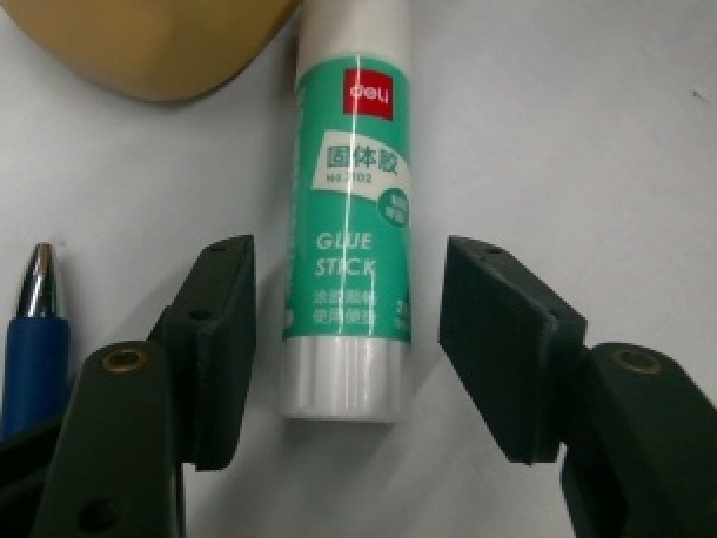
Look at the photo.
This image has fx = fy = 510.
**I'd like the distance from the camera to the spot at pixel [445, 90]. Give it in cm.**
13.5 centimetres.

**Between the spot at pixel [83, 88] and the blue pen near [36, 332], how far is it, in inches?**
2.4 inches.

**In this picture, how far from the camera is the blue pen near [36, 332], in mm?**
93 millimetres.

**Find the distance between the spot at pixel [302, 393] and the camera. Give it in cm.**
8.9 centimetres.

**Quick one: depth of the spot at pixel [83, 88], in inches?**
4.6 inches.

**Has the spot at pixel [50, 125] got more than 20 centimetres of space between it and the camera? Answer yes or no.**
No.

